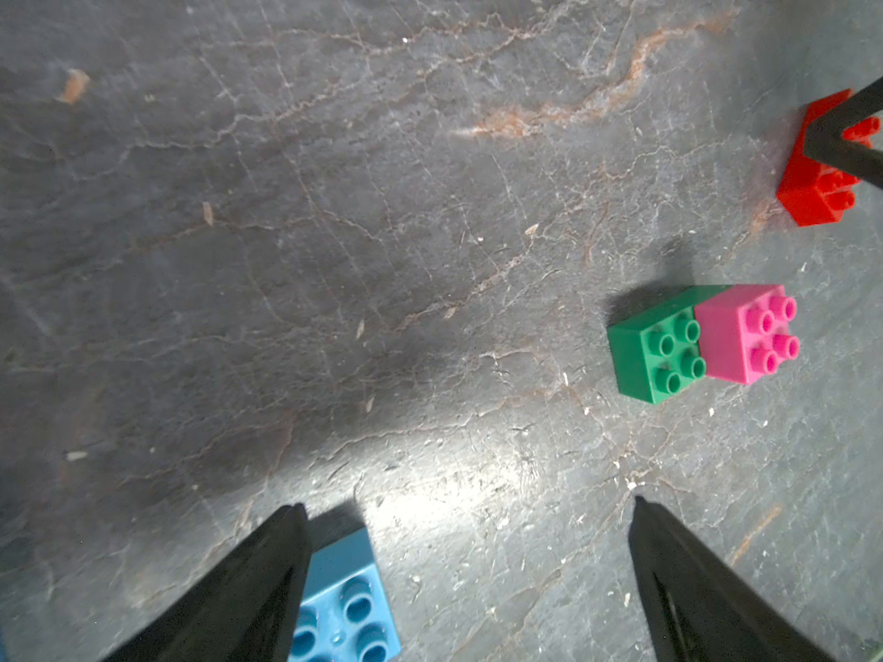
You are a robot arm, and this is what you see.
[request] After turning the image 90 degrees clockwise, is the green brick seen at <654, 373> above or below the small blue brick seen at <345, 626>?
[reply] Below
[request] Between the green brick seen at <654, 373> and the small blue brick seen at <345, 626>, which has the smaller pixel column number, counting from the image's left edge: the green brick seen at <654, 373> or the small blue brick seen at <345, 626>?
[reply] The small blue brick
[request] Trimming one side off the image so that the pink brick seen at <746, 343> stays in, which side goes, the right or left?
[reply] Left
